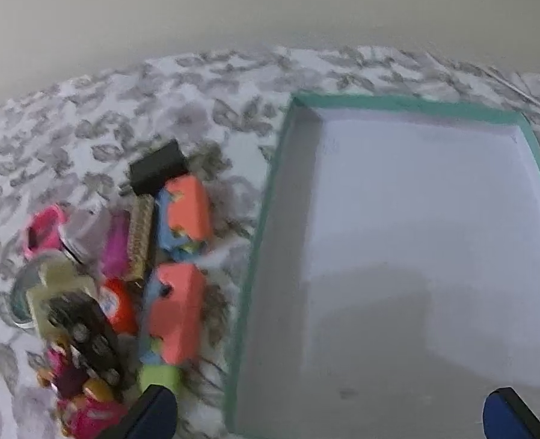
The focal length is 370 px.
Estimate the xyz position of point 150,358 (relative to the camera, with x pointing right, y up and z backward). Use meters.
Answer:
(-0.077, -0.082, -0.209)

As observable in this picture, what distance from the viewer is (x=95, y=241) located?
0.27 meters

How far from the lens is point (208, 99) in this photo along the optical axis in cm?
41.6

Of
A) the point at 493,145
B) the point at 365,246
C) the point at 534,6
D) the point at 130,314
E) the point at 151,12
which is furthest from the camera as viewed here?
the point at 151,12

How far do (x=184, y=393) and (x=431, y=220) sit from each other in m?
0.21

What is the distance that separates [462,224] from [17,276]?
36.0 cm

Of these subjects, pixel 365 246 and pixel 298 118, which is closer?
pixel 365 246

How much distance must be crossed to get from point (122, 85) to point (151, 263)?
35.4 cm

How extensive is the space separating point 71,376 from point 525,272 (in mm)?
319

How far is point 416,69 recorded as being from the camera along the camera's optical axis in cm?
41.2

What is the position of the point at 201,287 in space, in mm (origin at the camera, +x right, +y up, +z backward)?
(-46, -44, -242)

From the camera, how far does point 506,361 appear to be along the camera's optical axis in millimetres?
182

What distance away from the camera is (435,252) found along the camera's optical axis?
242mm

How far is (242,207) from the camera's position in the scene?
0.980 feet

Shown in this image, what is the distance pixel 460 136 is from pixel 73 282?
0.35 metres

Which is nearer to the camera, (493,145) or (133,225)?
(133,225)

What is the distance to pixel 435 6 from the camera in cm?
40.3

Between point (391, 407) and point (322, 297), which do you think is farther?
point (322, 297)

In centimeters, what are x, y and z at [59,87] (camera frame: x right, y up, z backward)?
(-39.1, 25.5, -57.4)

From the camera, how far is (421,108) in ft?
1.05

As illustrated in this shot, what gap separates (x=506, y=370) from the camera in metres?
0.18

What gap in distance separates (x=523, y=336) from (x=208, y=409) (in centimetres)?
20.8

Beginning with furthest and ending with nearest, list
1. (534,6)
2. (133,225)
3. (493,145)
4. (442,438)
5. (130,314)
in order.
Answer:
(534,6) → (493,145) → (133,225) → (130,314) → (442,438)
